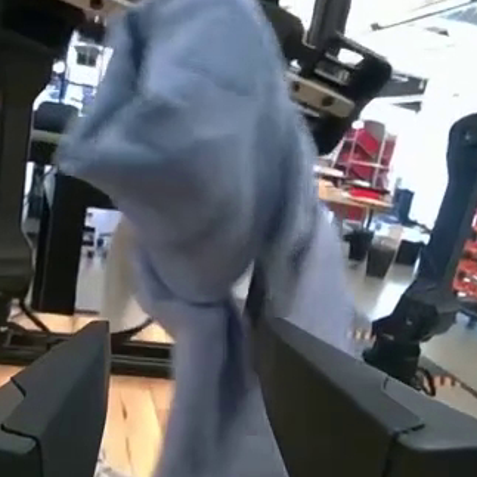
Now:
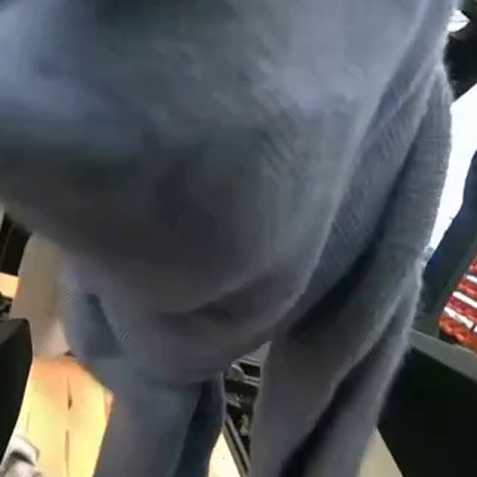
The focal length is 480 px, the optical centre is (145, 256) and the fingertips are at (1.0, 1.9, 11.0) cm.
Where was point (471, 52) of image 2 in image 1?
[361, 82]
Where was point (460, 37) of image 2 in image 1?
[358, 68]
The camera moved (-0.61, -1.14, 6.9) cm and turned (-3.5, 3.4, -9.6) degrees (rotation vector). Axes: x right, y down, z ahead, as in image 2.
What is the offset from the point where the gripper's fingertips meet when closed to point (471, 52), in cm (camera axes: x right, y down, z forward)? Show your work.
In image 1: (361, 82)
Lens distortion: small
Without the rotation = (361, 82) rotated by (3.5, -3.4, 9.6) degrees = (360, 90)
Shift in x = 360 - 471 = -111 px
Pixels from centre = 360 - 145 = 215 px
Depth = (focal length * move right - pixels from centre * move ahead) / shift = (480 * (-0.61) - 215 * 6.9) / (-111) = (-292.8 - 1483.5) / (-111) = -1776.3 / (-111) = 16.0 cm
Right of the camera: about 11.1 cm
Down from the camera: about -6.9 cm
From the fingertips = (right, down, depth) - fingertips = (11.1, -6.9, 16.0) - (1.0, 1.9, 11.0) = (10.1, -8.8, 5.0) cm
Between the fingers? no
